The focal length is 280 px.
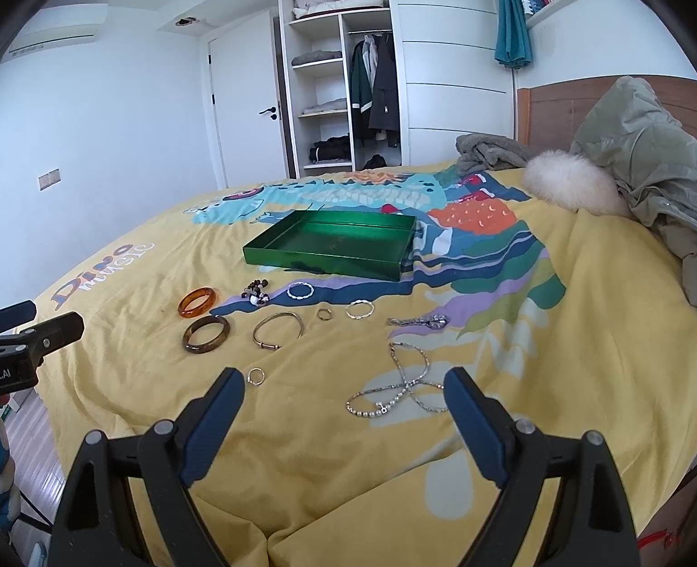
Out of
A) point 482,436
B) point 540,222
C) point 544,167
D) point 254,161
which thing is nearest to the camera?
point 482,436

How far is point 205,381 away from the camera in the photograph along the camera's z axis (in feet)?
0.920

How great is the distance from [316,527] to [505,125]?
6.278 feet

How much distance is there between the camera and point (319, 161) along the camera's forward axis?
1867mm

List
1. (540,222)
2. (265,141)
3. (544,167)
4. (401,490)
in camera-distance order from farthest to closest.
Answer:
(265,141)
(544,167)
(540,222)
(401,490)

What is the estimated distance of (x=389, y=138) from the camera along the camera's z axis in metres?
1.736

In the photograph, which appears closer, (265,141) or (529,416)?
(529,416)

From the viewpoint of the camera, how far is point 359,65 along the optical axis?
139.7cm

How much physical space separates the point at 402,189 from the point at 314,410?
0.802 metres

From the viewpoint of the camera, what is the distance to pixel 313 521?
154mm

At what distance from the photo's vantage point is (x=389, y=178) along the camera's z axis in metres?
1.073

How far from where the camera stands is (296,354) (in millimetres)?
305

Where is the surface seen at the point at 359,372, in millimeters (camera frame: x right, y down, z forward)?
(12, 92, 275)

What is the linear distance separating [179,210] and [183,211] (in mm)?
81

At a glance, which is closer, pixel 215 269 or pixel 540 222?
pixel 540 222

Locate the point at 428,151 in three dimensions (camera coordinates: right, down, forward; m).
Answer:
(0.496, -0.813, 1.524)

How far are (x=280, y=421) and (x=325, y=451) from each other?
0.177 feet

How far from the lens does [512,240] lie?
0.416 m

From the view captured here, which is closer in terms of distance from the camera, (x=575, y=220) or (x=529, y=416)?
(x=529, y=416)

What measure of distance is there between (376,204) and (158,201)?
2005 mm

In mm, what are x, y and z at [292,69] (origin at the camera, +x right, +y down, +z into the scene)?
(-369, -1447, 1437)

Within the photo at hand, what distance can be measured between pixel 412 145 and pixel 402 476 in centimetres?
171.8

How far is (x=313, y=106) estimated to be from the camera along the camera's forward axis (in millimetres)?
1796
